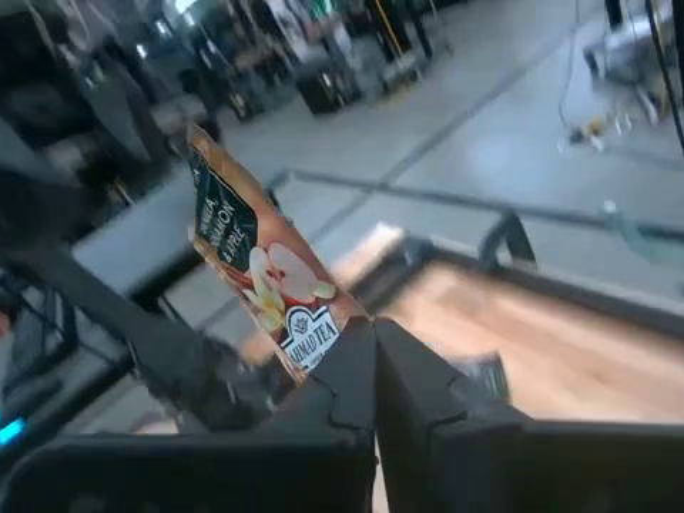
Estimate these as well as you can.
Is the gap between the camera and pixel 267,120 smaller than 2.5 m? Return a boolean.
false

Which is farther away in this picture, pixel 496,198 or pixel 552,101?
pixel 552,101

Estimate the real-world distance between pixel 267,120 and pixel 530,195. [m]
roughly 4.36 m

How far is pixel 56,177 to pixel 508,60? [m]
roughly 4.24 m

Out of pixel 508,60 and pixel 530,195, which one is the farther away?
pixel 508,60

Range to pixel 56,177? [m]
roughly 0.19 m

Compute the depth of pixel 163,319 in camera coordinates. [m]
roughly 0.54 m

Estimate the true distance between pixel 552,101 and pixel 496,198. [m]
roughly 1.00 m

